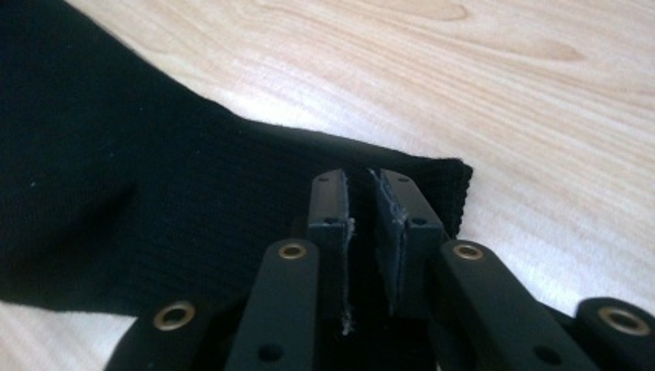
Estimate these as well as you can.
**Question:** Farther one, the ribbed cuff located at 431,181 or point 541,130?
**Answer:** Point 541,130.

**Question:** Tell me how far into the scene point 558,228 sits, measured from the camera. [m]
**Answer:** 0.113 metres.

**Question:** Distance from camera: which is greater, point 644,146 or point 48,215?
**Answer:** Point 644,146.

